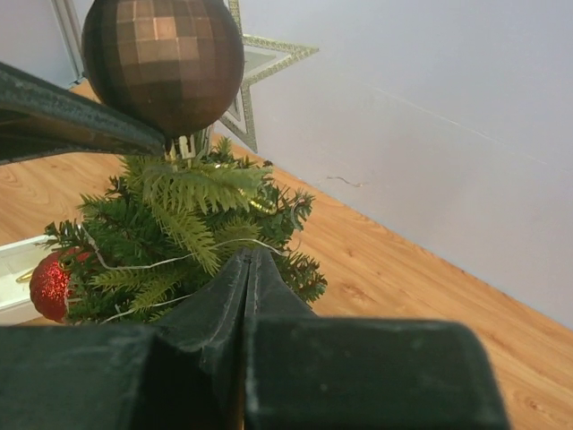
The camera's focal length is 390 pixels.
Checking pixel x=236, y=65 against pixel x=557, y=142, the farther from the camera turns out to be pixel x=557, y=142.
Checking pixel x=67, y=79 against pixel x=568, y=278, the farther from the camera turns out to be pixel x=67, y=79.
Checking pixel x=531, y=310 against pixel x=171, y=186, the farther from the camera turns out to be pixel x=531, y=310.
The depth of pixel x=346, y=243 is 66.0 cm.
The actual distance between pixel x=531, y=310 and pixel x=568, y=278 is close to 9.0 cm.
